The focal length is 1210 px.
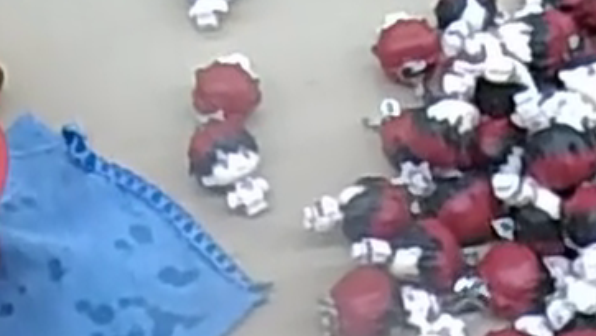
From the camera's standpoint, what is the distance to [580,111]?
342 mm

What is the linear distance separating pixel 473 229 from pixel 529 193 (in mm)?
18

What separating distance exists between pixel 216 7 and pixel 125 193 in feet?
0.253

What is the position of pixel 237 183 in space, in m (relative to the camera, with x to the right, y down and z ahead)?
(-0.018, 0.005, 0.356)

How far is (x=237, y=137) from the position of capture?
0.357 metres

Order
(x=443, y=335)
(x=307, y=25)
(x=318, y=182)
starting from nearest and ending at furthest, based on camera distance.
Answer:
(x=443, y=335)
(x=318, y=182)
(x=307, y=25)

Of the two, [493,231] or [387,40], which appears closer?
[493,231]

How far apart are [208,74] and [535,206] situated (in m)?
0.106

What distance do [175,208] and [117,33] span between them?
3.11 inches

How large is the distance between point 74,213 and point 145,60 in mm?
65

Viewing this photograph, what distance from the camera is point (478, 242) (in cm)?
34.4

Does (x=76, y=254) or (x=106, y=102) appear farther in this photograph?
(x=106, y=102)

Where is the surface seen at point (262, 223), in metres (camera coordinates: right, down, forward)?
(-0.010, 0.016, 0.355)

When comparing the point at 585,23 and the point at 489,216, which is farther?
the point at 585,23

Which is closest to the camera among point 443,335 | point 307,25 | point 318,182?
point 443,335

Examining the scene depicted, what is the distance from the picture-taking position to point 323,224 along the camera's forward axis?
1.122 feet

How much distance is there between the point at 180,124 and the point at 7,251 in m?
0.068

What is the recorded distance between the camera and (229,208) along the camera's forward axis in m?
0.355

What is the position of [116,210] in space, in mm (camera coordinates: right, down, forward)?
(-54, 12, 357)

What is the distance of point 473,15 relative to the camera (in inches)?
15.17

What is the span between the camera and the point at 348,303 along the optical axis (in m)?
0.328

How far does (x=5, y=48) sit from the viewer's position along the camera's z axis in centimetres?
40.0

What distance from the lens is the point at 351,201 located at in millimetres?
342
